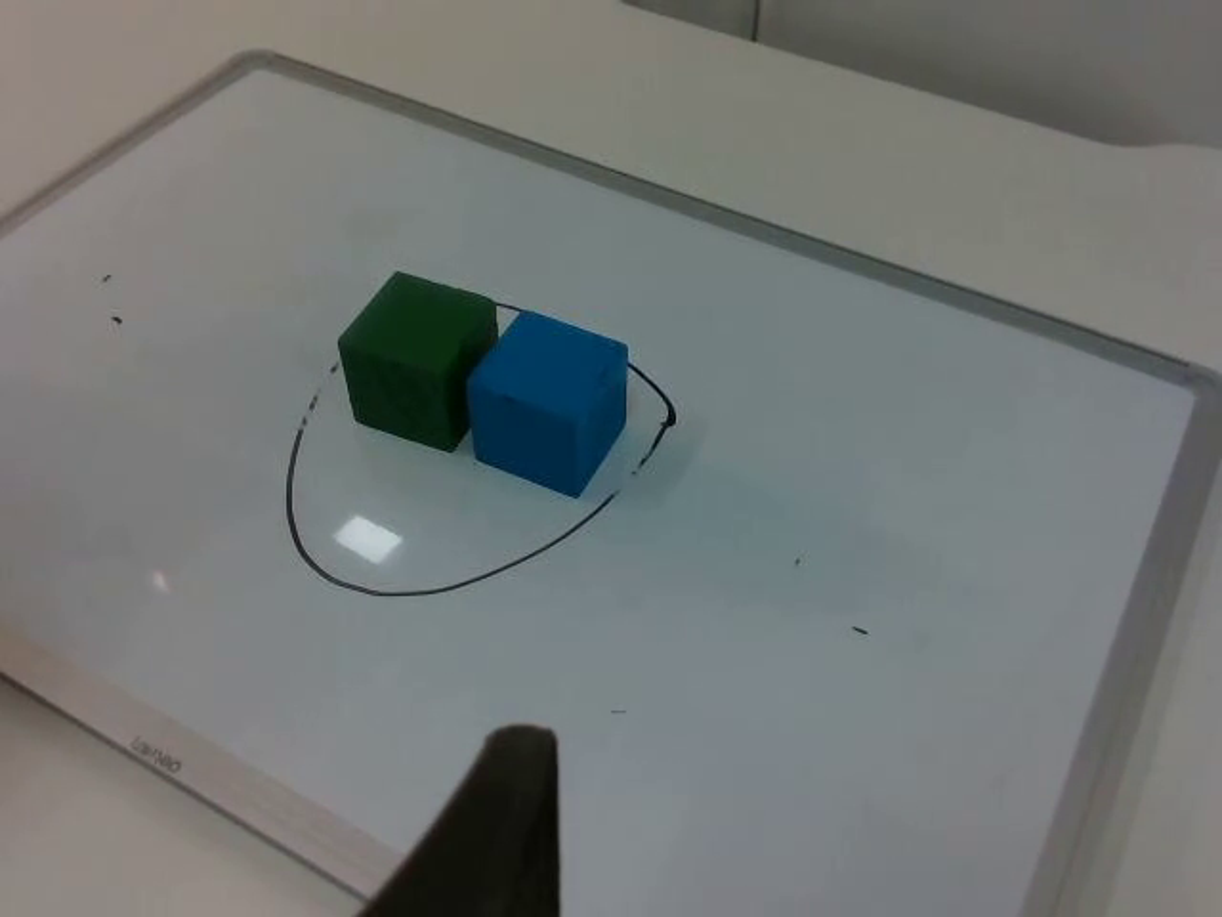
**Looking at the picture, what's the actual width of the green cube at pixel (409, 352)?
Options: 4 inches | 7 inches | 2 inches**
2 inches

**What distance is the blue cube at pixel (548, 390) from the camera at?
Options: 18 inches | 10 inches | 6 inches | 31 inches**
18 inches

